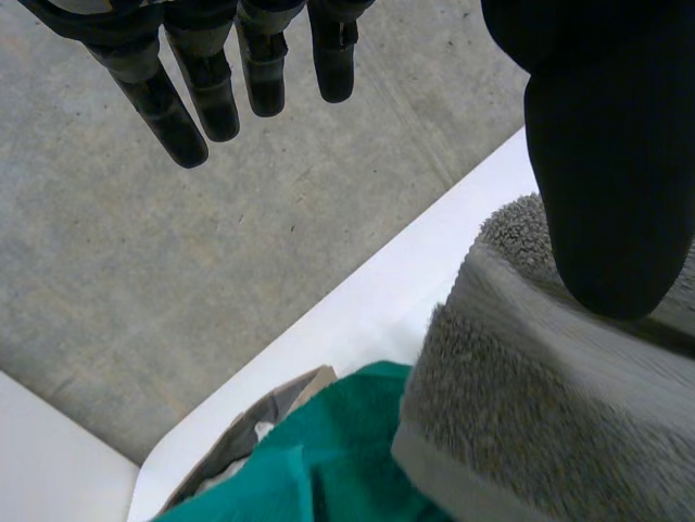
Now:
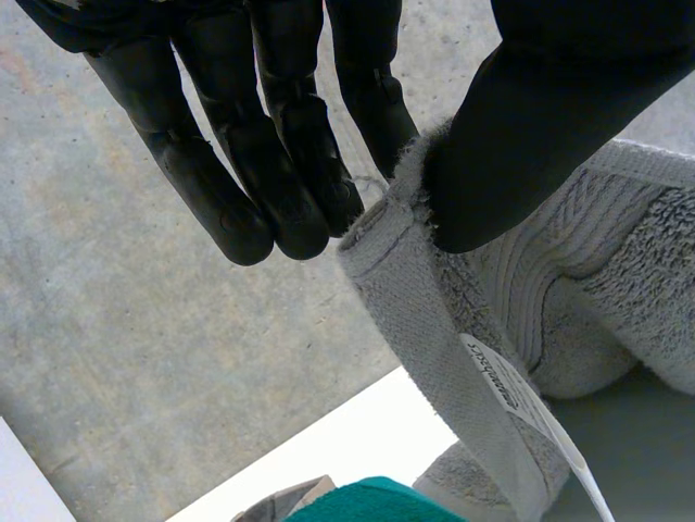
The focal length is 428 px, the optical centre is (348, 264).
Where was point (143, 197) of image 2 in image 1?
[51, 78]
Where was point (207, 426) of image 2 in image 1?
[201, 328]
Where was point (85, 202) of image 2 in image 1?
out of view
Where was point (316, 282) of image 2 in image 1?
[287, 154]
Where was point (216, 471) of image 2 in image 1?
[221, 369]
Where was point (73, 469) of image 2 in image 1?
[73, 389]
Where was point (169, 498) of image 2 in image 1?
[180, 400]
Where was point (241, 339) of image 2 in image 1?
[215, 233]
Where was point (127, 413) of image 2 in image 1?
[112, 328]
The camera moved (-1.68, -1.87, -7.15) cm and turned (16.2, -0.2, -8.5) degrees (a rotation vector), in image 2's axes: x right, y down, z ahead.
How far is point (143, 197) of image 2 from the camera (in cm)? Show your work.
Same point in image 1: (51, 78)
Lens distortion: small
Corrected for the turn = (51, 78) rotated by (-16.2, 0.2, 8.5) degrees = (98, 172)
Parallax in x = 98 - 143 = -45 px
Pixels from centre = 98 - 348 = -250 px
Depth = (focal length * move right - pixels from centre * move ahead) / parallax = (428 * (-1.68) - (-250) * (-7.15)) / (-45) = (-719.04 - 1787.5) / (-45) = -2506.54 / (-45) = 55.7 cm
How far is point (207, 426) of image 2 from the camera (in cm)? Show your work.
Same point in image 1: (201, 328)
Lens distortion: small
Corrected for the turn = (201, 328) rotated by (-16.2, 0.2, 8.5) degrees = (173, 435)
Parallax in x = 173 - 207 = -34 px
Pixels from centre = 173 - 348 = -175 px
Depth = (focal length * move right - pixels from centre * move ahead) / parallax = (428 * (-1.68) - (-175) * (-7.15)) / (-34) = (-719.04 - 1251.25) / (-34) = -1970.29 / (-34) = 57.9 cm
